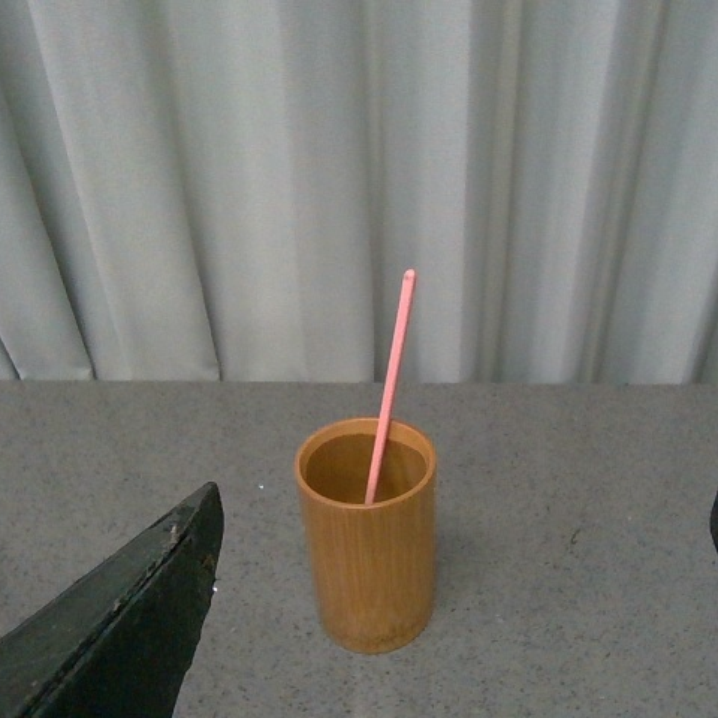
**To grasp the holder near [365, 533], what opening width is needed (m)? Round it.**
About 0.08 m, judging by the image.

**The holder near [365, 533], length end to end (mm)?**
I'd say 147 mm.

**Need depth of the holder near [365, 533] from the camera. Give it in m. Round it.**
About 0.32 m from the camera.

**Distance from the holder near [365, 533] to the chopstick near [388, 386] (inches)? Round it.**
Around 4 in, point to point.

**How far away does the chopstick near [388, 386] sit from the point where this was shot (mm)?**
369 mm from the camera.

